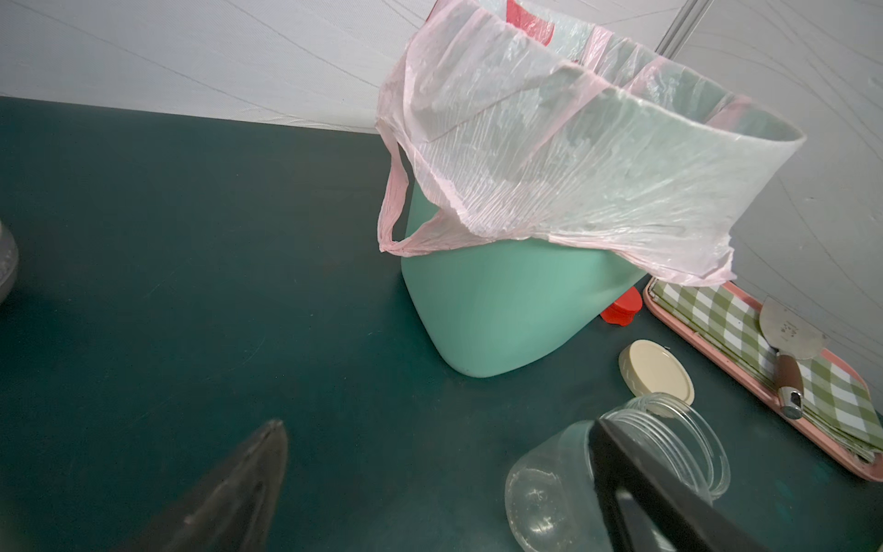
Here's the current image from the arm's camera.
distance from fingertips to the beige lid in m? Leave out the unit. -> 0.374
